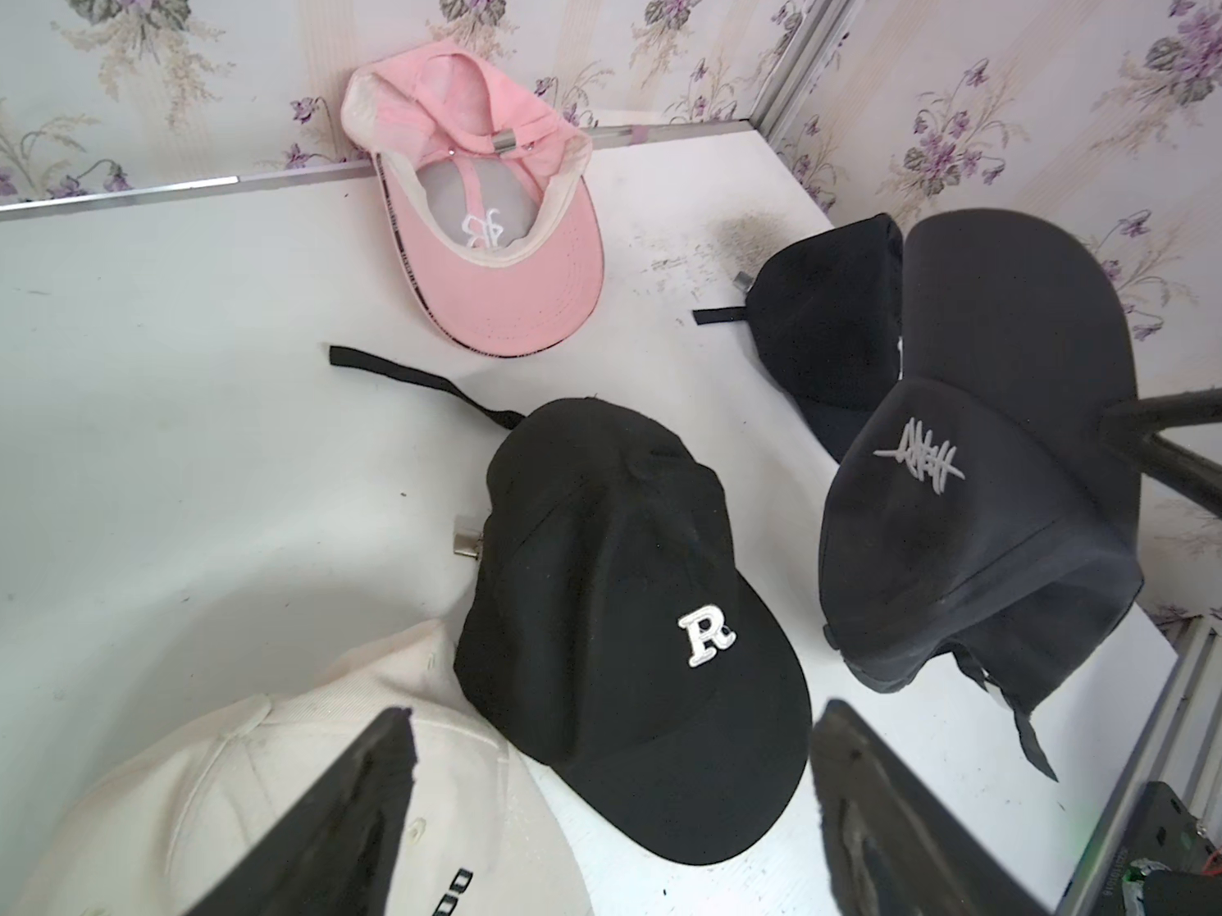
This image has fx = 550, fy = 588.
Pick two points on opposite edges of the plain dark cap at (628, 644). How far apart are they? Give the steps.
Real size ≈ 15.3 cm
Edge pixels: (537, 758), (728, 521)
Size in pixels = √((728 − 537)² + (758 − 521)²) = 304 px
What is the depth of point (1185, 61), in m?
0.474
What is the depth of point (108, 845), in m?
0.186
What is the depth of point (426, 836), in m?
0.211
